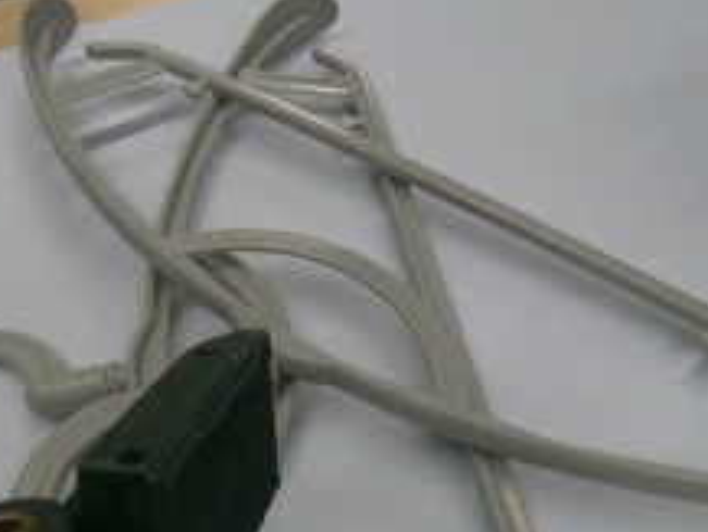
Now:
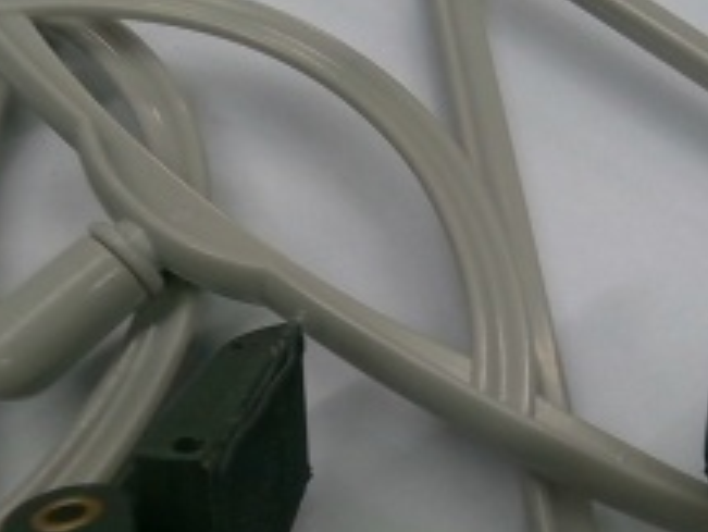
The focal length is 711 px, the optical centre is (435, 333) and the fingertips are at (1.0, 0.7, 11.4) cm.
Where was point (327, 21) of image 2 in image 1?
[340, 239]
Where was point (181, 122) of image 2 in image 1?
[268, 298]
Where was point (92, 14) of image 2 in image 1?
[216, 251]
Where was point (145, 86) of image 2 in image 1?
[247, 283]
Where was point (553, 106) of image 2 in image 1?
[469, 271]
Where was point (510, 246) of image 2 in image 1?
[451, 342]
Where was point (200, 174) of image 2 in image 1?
[284, 325]
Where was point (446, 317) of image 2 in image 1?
[421, 379]
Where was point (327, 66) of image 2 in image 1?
[343, 263]
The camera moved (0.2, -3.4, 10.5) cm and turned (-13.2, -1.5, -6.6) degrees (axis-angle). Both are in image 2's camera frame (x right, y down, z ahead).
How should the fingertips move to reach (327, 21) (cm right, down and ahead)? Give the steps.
Match in image 1: (340, 239)
Lens distortion: small
Corrected for the turn = (340, 239) rotated by (13.2, 1.5, 6.6) degrees = (376, 55)
Disparity in x = 376 - 327 = 49 px
Pixels from centre = 376 - 435 = -59 px
Depth = (focal length * move right - pixels from centre * move ahead) / disparity = (711 * 0.2 - (-59) * 10.5) / 49 = (142.2 - (-619.5)) / 49 = 761.7 / 49 = 15.5 cm
Right of the camera = (x - centre x) * depth / focal length = (327 - 435) * 15.5 / 711 = -2.4 cm
Down from the camera = (y - centre y) * depth / focal length = (21 - 333) * 15.5 / 711 = -6.8 cm
Offset = (right, down, depth) - fingertips = (-2.4, -6.8, 15.5) - (1.0, 0.7, 11.4) = (-3.4, -7.5, 4.1) cm
Between the fingers? no
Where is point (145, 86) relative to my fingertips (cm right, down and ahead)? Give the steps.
Match in image 1: (247, 283)
Lens distortion: small
Corrected for the turn = (247, 283) rotated by (13.2, 1.5, 6.6) degrees = (275, 92)
Disparity in x = 275 - 145 = 130 px
Pixels from centre = 275 - 435 = -160 px
Depth = (focal length * move right - pixels from centre * move ahead) / disparity = (711 * 0.2 - (-160) * 10.5) / 130 = (142.2 - (-1680)) / 130 = 1822.2 / 130 = 14.0 cm
Right of the camera = (x - centre x) * depth / focal length = (145 - 435) * 14.0 / 711 = -5.7 cm
Down from the camera = (y - centre y) * depth / focal length = (86 - 333) * 14.0 / 711 = -4.9 cm
Offset = (right, down, depth) - fingertips = (-5.7, -4.9, 14.0) - (1.0, 0.7, 11.4) = (-6.7, -5.6, 2.6) cm
Between the fingers? no
